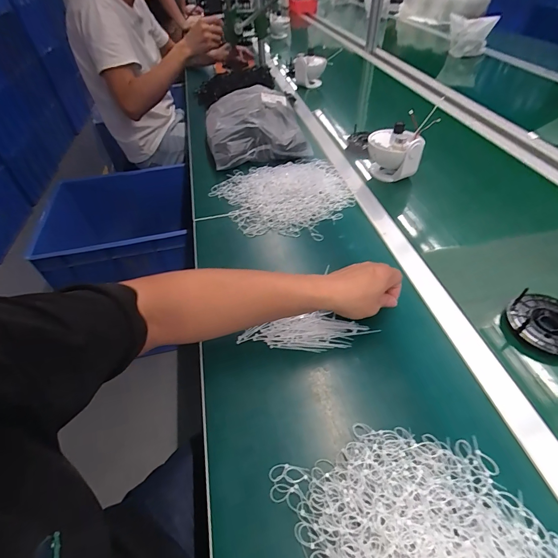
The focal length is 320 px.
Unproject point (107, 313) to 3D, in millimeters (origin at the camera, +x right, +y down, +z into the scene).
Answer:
(-158, 31, 299)

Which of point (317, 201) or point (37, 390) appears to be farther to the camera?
point (317, 201)

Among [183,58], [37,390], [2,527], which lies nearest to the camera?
[2,527]

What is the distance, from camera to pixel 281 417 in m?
0.393

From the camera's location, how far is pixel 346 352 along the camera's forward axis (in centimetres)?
44.8

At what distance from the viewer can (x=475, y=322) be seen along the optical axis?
474 millimetres

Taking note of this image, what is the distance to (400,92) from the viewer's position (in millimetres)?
1505

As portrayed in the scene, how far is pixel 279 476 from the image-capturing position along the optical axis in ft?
1.143

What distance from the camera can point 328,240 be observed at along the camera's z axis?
1.985ft

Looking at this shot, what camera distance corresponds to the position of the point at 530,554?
287 mm

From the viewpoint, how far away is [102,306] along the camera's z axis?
0.989 ft

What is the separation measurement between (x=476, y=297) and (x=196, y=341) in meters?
0.420

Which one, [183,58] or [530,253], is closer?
[530,253]

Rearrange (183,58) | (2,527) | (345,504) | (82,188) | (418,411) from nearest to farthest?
(2,527) < (345,504) < (418,411) < (183,58) < (82,188)

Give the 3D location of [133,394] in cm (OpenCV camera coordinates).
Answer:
(-27.1, 21.4, 60.4)

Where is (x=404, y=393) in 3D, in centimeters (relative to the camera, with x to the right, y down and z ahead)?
(15.6, 14.2, 40.3)

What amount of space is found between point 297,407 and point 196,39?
1.052 m

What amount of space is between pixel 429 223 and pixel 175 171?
88.1cm

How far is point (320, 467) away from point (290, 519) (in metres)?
0.056

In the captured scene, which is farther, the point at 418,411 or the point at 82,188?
the point at 82,188

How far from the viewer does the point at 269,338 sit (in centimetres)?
46.2

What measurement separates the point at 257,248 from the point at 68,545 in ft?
1.539

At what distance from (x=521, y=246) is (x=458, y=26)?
1285 mm
